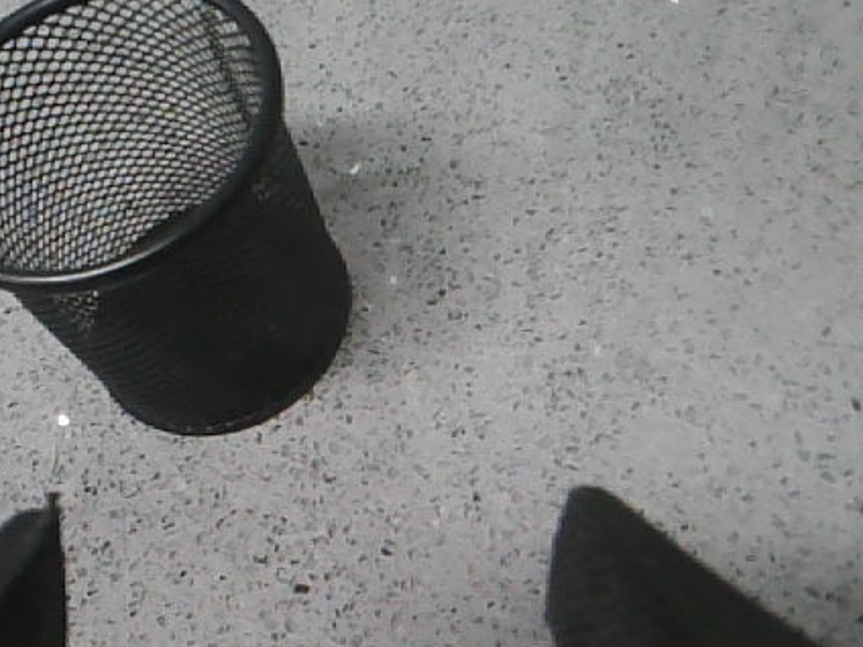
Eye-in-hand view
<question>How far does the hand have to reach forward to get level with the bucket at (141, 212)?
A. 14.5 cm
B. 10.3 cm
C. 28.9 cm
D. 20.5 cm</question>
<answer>D. 20.5 cm</answer>
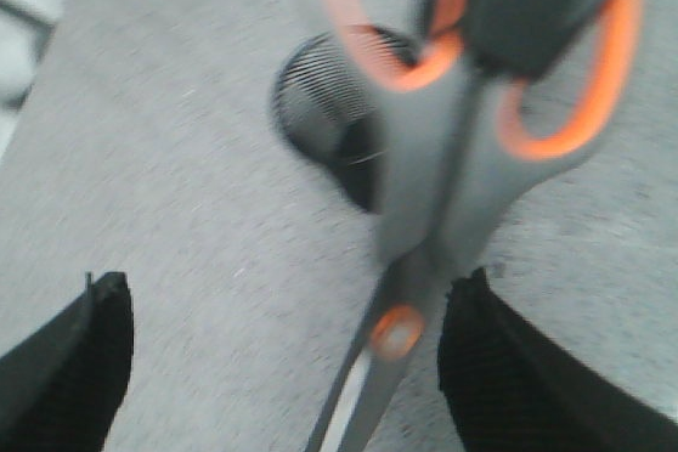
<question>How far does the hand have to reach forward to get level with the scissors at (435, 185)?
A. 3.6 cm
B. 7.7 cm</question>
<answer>A. 3.6 cm</answer>
